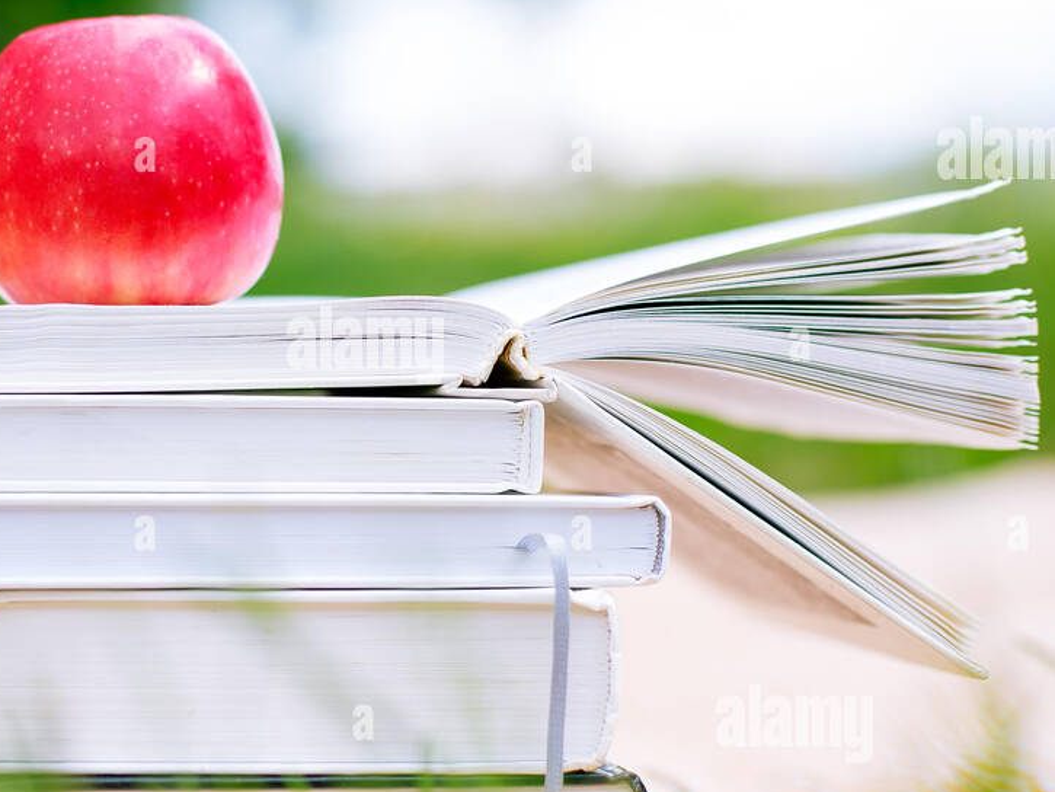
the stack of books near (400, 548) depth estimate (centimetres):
54.8
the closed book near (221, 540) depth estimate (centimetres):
54.7
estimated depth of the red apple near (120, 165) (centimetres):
59.5
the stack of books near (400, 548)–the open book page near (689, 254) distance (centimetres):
10.5
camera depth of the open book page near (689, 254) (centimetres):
58.1
